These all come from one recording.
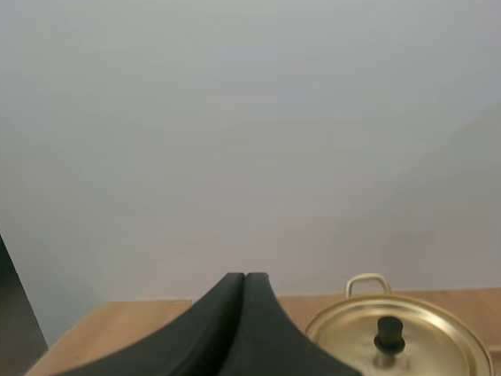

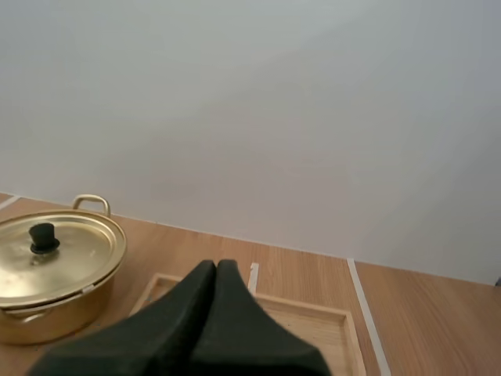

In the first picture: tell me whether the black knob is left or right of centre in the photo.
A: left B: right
B: right
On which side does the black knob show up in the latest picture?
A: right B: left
B: left
